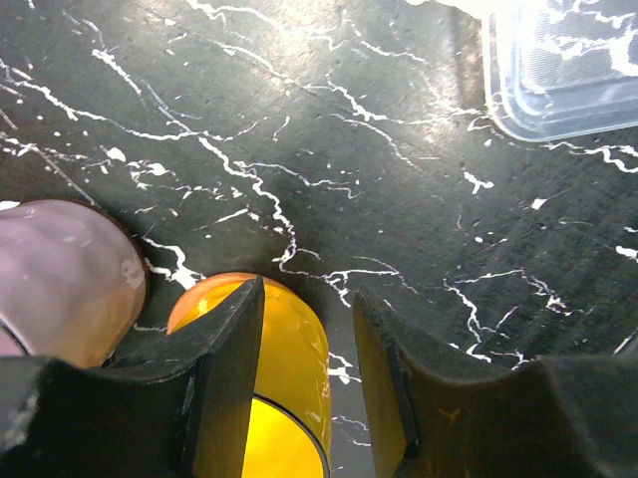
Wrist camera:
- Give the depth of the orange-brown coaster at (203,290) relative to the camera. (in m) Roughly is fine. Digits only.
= 0.21
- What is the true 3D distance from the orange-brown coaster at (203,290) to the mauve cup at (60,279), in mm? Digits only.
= 73
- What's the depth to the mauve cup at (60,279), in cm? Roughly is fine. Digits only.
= 16
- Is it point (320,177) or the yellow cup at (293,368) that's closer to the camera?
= yellow cup at (293,368)
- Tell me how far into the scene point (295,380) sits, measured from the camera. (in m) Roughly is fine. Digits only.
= 0.15
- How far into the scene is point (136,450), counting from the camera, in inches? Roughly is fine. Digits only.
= 2
